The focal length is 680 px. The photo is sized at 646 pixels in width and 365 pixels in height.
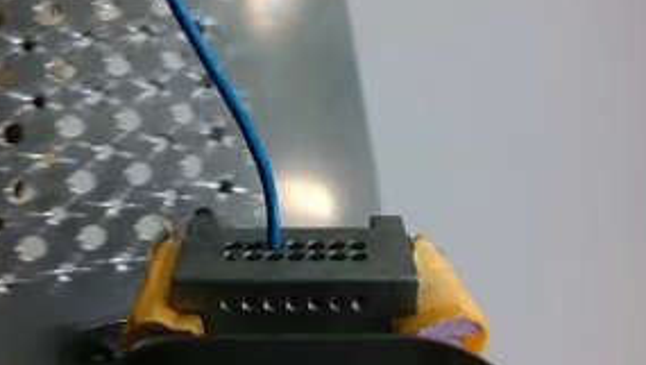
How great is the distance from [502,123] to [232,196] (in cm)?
12.1

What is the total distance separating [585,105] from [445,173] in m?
0.07

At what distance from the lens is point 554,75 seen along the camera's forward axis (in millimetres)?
303

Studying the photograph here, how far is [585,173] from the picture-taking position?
0.31 m

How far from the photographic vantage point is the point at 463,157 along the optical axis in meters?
0.29

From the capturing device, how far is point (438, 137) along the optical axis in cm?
28.4

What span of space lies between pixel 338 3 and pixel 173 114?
0.08 meters

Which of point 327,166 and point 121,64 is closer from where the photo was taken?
point 121,64

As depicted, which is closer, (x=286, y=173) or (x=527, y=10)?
(x=286, y=173)

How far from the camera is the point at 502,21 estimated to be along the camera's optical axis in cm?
29.5

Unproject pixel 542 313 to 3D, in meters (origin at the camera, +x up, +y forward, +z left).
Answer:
(-0.057, 0.302, -0.095)

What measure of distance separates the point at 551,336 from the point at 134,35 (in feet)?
0.71

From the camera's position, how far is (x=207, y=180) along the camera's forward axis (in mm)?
251

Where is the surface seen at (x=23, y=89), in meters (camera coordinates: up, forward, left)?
(0.032, 0.231, 0.103)

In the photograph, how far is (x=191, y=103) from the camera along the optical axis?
249 millimetres

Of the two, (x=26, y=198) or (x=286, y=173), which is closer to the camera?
(x=26, y=198)

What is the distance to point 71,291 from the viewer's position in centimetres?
23.5
